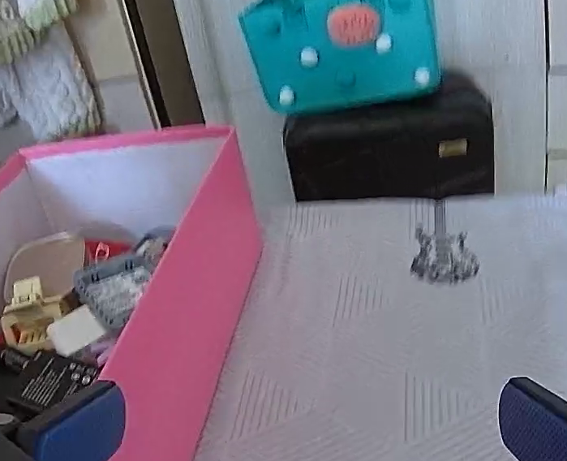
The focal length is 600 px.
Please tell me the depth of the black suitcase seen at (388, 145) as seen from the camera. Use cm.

About 98.6 centimetres.

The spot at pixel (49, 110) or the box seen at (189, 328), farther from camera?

The spot at pixel (49, 110).

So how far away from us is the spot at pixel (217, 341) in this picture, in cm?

About 38.4 centimetres.

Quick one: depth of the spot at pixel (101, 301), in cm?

About 40.6 centimetres.

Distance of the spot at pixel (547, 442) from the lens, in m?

About 0.101 metres.

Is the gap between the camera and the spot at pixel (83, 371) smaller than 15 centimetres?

No.

